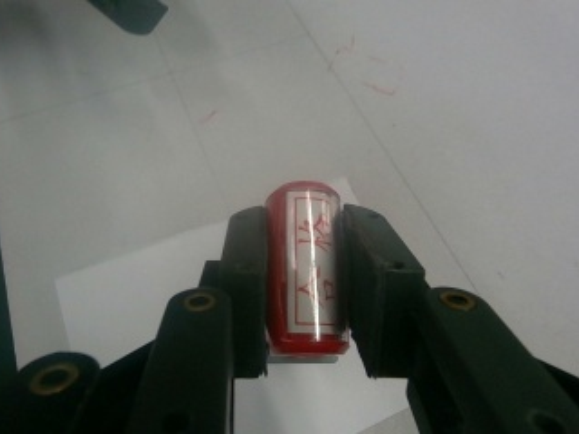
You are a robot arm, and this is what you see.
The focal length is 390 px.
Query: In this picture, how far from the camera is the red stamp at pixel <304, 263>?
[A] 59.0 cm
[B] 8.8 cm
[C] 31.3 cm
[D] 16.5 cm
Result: [B]
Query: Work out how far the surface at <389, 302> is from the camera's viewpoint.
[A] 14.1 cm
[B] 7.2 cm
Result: [B]
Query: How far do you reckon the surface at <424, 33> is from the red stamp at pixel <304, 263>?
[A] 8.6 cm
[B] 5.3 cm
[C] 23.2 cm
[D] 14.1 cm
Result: [C]
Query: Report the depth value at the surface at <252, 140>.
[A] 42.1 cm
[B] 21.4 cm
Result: [B]
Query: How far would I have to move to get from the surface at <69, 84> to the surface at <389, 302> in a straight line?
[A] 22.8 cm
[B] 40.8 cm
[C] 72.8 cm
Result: [A]
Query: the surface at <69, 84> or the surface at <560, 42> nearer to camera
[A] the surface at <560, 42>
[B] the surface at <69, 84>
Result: [B]
